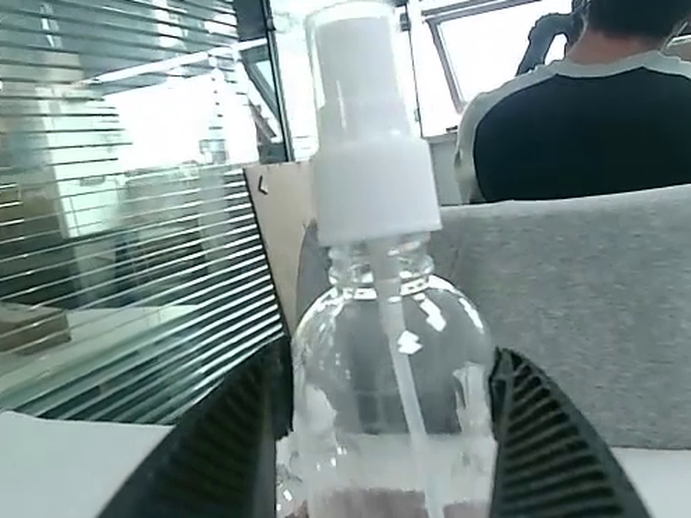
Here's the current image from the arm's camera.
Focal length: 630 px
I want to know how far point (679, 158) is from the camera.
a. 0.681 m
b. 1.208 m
a
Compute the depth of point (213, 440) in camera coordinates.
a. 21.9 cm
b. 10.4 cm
b
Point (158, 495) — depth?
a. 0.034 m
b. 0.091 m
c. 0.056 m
b
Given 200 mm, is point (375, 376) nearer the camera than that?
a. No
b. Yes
b
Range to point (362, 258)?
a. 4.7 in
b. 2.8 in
a
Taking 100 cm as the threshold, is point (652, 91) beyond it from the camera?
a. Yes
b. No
b
